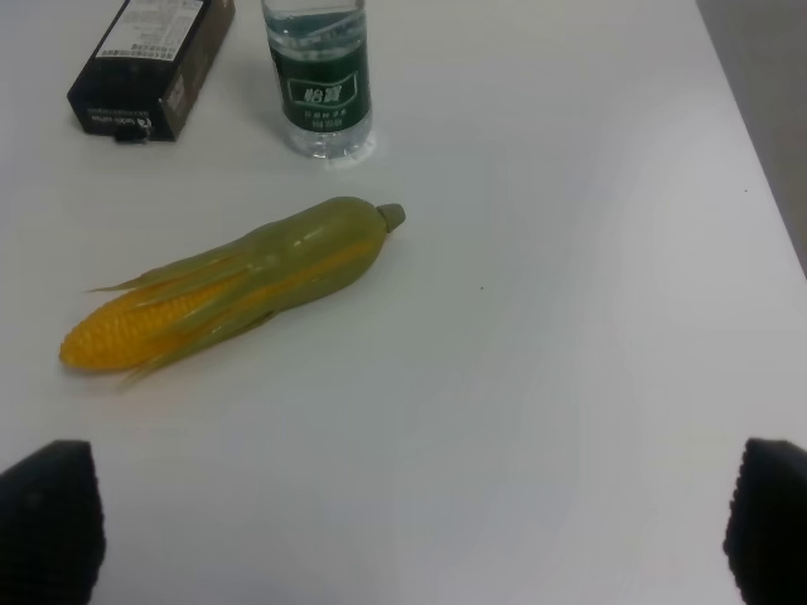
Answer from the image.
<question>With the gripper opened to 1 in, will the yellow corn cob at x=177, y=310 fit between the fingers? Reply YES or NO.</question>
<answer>NO.</answer>
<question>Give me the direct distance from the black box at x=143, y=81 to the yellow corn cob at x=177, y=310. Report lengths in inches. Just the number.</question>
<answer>7.5</answer>
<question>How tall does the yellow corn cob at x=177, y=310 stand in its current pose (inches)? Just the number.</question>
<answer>1.7</answer>
